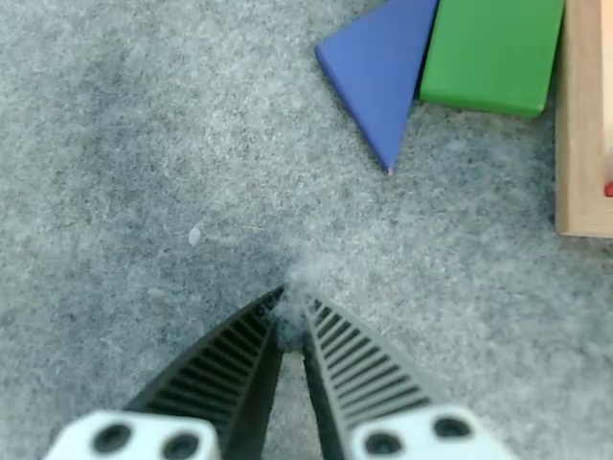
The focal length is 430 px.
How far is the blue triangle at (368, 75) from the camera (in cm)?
13.6
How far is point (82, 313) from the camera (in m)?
0.15
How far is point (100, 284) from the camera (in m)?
0.15
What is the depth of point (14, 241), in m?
0.16
